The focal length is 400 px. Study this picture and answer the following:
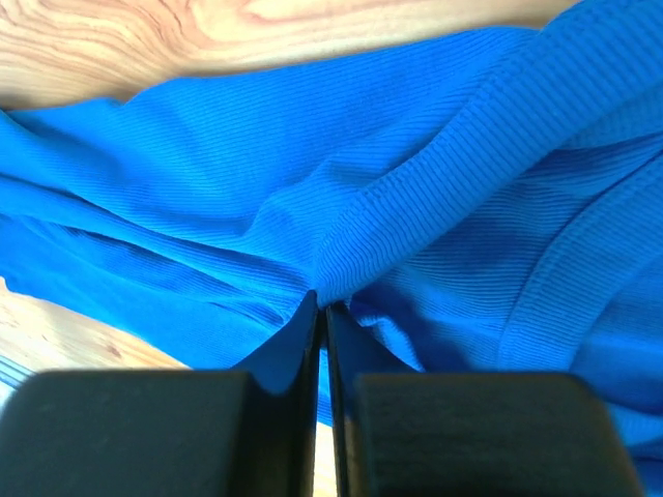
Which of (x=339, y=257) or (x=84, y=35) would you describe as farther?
(x=84, y=35)

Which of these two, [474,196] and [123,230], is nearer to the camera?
[474,196]

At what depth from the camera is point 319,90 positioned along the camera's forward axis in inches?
5.47

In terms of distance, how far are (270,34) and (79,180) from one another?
0.13 meters

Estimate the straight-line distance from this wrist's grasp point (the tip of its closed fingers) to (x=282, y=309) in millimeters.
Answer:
46

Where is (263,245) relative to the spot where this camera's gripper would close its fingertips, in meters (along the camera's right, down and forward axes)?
(-0.025, -0.021, 0.019)

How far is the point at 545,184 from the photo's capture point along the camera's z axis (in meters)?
0.12

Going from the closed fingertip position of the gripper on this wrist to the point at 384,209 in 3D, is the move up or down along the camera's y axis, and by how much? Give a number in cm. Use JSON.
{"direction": "up", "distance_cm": 3.2}

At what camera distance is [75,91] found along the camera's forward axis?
210 mm

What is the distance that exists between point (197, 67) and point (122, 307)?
0.614 ft

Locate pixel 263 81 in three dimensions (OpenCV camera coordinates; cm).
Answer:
(-2.3, -6.1, 14.7)

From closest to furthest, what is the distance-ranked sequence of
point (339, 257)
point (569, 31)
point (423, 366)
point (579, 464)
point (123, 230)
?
point (579, 464) < point (569, 31) < point (339, 257) < point (423, 366) < point (123, 230)

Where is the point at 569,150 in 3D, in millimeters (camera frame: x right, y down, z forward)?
(69, -27, 113)

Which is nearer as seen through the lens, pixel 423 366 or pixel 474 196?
pixel 474 196

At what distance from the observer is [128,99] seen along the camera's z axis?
0.19m

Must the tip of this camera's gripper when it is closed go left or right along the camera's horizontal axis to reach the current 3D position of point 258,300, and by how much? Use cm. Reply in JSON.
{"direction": "left", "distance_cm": 3.2}

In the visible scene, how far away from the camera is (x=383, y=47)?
12.8cm

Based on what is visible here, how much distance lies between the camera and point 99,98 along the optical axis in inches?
7.41

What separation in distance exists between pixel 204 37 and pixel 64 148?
0.349 feet

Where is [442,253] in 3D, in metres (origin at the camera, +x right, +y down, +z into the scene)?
(0.041, 0.002, 0.143)

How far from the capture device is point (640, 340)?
5.17 inches

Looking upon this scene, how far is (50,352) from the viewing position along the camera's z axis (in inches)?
17.27

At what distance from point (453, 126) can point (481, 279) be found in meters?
0.06

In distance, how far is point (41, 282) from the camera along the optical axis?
322mm

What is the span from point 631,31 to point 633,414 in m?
0.13

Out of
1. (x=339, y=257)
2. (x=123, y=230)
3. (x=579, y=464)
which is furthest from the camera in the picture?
(x=123, y=230)
